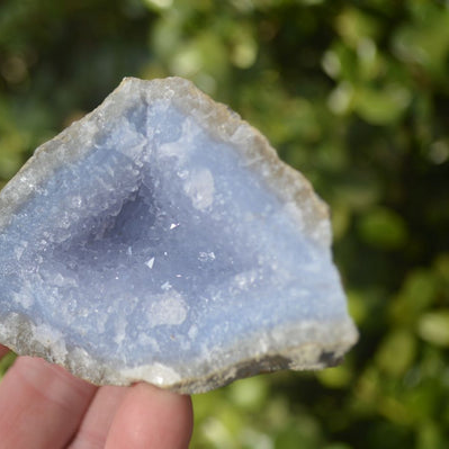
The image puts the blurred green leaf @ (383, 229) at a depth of forty centimetres.
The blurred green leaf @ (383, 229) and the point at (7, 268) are sixteen centimetres apart.
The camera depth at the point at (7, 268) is thirty-four centimetres.
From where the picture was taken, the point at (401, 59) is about forty centimetres away.
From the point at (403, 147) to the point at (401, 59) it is five centimetres.
